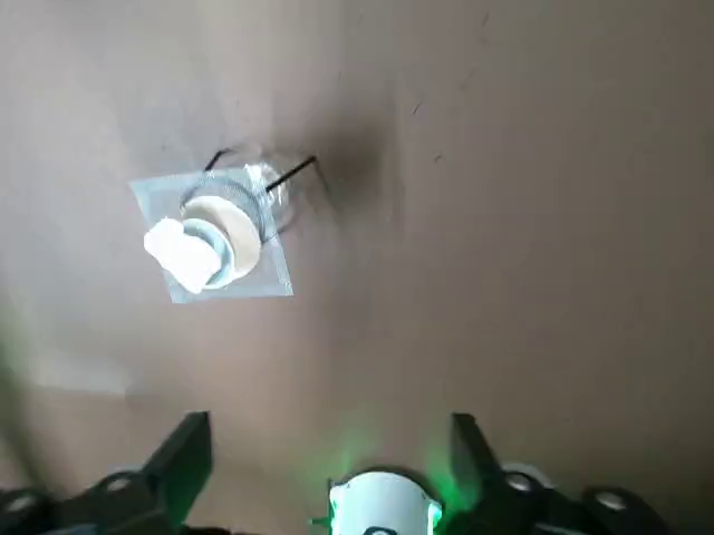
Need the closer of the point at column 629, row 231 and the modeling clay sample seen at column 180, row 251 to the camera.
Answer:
the modeling clay sample seen at column 180, row 251
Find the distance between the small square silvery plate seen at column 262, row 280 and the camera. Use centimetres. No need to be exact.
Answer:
approximately 41 centimetres
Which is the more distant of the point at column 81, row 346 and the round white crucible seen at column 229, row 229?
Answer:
the point at column 81, row 346
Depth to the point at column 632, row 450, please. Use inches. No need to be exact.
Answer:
approximately 24 inches
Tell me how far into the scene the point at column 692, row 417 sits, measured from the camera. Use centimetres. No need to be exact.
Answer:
approximately 57 centimetres
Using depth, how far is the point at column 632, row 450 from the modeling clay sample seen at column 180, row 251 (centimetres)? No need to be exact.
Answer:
approximately 65 centimetres
